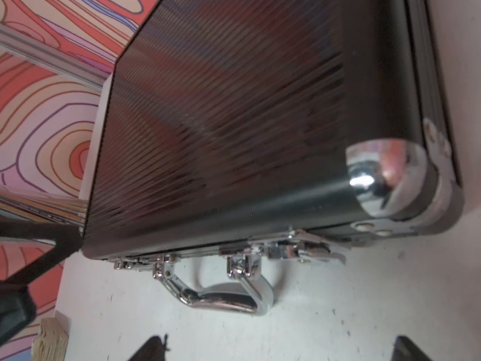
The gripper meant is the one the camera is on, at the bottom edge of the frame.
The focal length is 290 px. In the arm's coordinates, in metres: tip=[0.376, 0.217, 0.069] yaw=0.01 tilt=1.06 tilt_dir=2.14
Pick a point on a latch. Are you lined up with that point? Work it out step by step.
Latch: at (304, 250)
Going straight down, the gripper lands at: (364, 341)
Gap right in the picture ≈ 0.003 m
Gap up in the picture ≈ 0.032 m
Picture right, in the arm's axes = (cos(yaw), sin(yaw)) = (cos(0.01), sin(0.01)) = (1.000, 0.010)
Picture up, in the arm's axes = (-sin(yaw), cos(yaw)) = (-0.010, 1.000)
Move = gap right * picture right + gap up * picture up = 0.003 * (1.000, 0.010) + 0.032 * (-0.010, 1.000) = (0.003, 0.032) m
Target = tip + move = (0.376, 0.217) + (0.003, 0.032) = (0.379, 0.249) m
Length of the move = sqrt(0.003^2 + 0.032^2) = 0.032 m
Lined up (within 0.02 m)? 0.032 >= 0.02, so no
